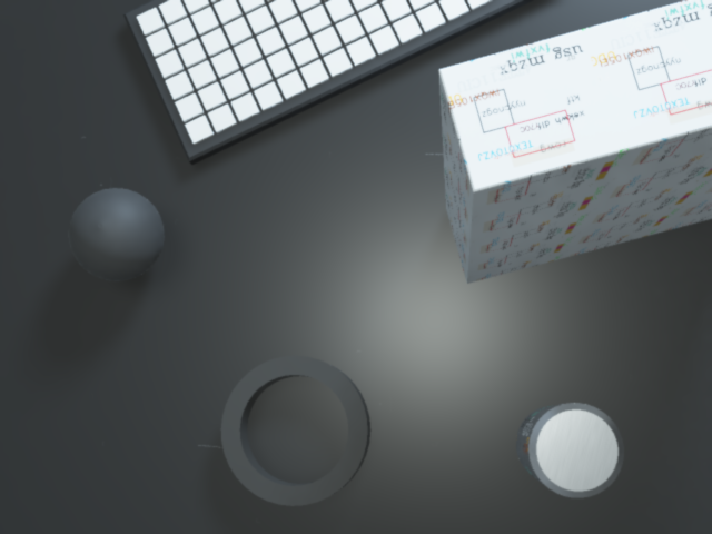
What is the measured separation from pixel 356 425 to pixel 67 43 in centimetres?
37.4

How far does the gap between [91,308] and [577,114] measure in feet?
1.44

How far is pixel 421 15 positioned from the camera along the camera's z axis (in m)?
0.72

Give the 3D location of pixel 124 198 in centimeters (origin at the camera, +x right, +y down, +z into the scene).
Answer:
(-16.2, -4.8, 68.3)

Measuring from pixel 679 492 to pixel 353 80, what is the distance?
1.217ft

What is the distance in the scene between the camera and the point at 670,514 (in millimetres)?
668

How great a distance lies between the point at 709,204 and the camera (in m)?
0.62

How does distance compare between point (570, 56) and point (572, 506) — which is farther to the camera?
point (572, 506)

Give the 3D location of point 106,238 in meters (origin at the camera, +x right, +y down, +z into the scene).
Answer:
(-0.171, -0.019, 0.670)

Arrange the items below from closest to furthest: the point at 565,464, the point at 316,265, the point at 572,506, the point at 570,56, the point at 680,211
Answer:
the point at 570,56
the point at 565,464
the point at 680,211
the point at 572,506
the point at 316,265

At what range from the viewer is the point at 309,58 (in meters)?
0.73

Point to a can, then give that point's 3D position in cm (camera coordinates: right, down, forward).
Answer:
(571, 448), at (12.1, 10.2, 55.1)

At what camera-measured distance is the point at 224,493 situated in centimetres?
70.1

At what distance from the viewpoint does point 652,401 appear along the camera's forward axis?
2.233 ft

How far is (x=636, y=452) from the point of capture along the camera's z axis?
2.219 feet

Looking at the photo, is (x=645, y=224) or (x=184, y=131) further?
(x=184, y=131)

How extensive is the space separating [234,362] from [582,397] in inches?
9.83

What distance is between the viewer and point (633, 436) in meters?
0.68
